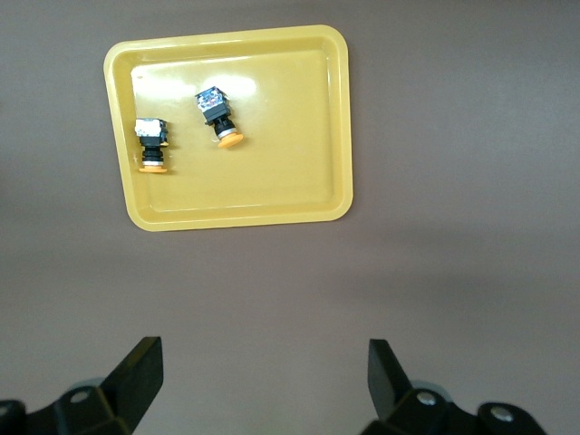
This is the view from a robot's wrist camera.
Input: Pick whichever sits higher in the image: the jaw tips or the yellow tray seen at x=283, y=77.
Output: The yellow tray seen at x=283, y=77.
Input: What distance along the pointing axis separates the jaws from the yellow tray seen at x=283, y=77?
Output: 0.367 metres.
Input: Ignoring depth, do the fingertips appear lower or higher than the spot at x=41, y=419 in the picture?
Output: Higher.
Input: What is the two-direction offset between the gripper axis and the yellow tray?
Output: Right by 0.001 metres and up by 0.222 metres.
